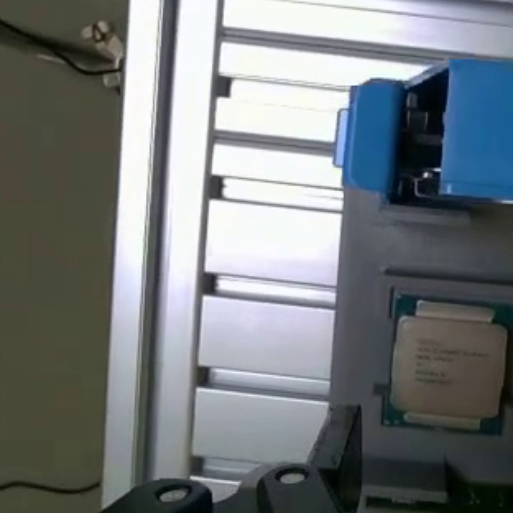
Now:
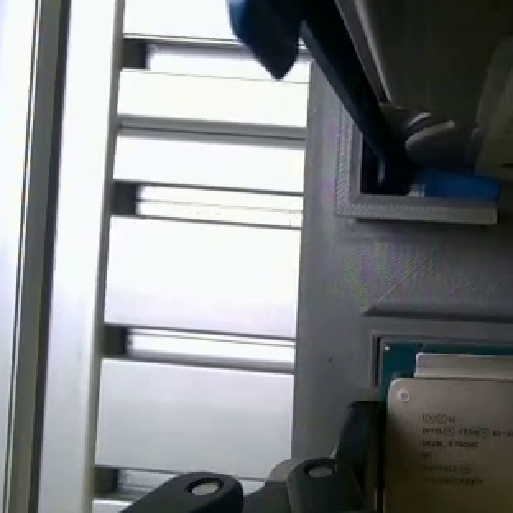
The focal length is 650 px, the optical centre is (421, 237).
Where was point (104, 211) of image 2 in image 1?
[204, 196]
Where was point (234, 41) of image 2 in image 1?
[296, 81]
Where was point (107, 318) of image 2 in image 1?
[206, 268]
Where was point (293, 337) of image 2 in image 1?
[334, 286]
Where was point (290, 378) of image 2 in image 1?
[331, 313]
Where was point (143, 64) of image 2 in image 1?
[231, 93]
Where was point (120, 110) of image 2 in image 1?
[216, 127]
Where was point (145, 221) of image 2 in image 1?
[232, 203]
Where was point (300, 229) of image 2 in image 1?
[339, 214]
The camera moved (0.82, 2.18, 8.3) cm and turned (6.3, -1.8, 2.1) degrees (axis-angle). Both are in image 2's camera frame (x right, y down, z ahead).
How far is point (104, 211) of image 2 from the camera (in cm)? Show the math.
Match in image 1: (204, 196)
Lens distortion: small
Corrected for the turn = (204, 196) rotated by (-6.3, 1.8, -2.1) degrees = (226, 275)
Disparity in x = 226 - 104 = 122 px
Pixels from centre = 226 - 421 = -195 px
Depth = (focal length × move right - pixels from centre × move ahead) / disparity = (650 × 0.82 - (-195) × 8.3) / 122 = (533 - (-1618.5)) / 122 = 2151.5 / 122 = 17.6 cm
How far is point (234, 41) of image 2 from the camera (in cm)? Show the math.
Match in image 1: (296, 81)
Lens distortion: small
Corrected for the turn = (296, 81) rotated by (-6.3, 1.8, -2.1) degrees = (315, 160)
Disparity in y = 160 - 41 = 119 px
Pixels from centre = 160 - 237 = -77 px
Depth = (focal length × move down - pixels from centre × move ahead) / disparity = (650 × 2.18 - (-77) × 8.3) / 119 = (1417 - (-639.1)) / 119 = 2056.1 / 119 = 17.3 cm
